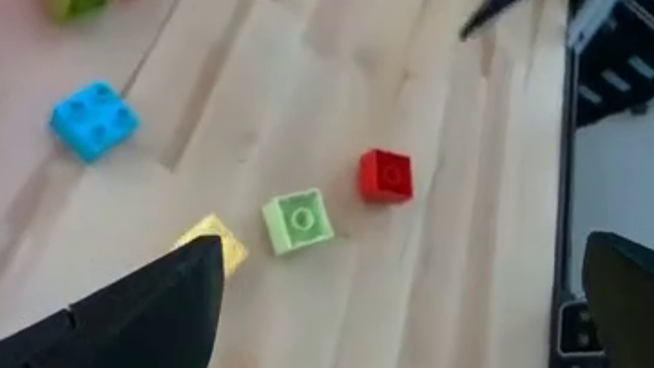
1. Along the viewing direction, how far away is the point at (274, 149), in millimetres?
386 millimetres
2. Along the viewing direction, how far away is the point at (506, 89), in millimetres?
533 millimetres
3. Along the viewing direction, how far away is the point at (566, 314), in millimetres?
457 millimetres
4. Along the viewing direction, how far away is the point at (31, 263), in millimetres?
295 millimetres
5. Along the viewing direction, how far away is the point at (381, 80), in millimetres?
453 millimetres
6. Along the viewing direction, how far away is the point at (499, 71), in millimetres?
535 millimetres
